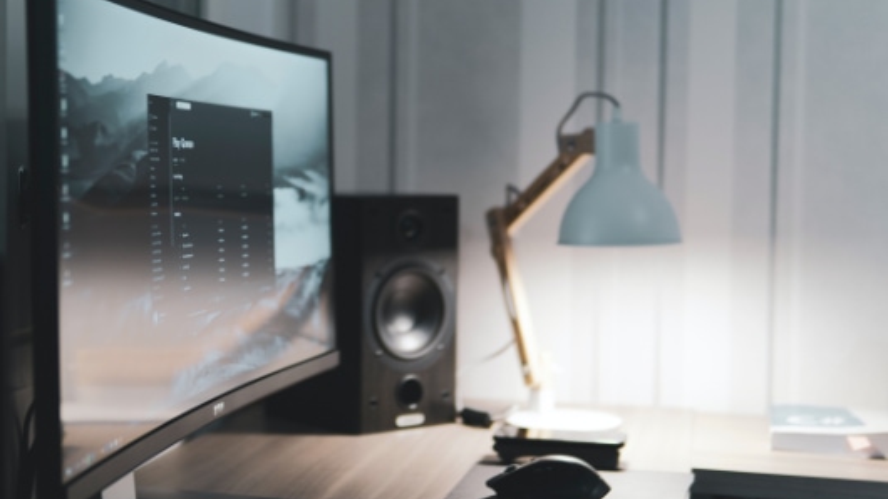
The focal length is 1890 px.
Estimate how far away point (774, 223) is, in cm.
259.5
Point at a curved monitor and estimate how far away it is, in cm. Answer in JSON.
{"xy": [168, 231], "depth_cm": 182.0}
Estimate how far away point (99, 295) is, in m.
1.70
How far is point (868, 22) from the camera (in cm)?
254.0
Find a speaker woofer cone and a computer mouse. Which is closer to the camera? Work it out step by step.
Speaker woofer cone: pixel (409, 313), depth ≈ 246.5 cm
Computer mouse: pixel (548, 484), depth ≈ 199.4 cm
Depths: 199.4 < 246.5
Closer to the camera: computer mouse
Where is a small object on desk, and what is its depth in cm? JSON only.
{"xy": [560, 444], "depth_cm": 223.0}
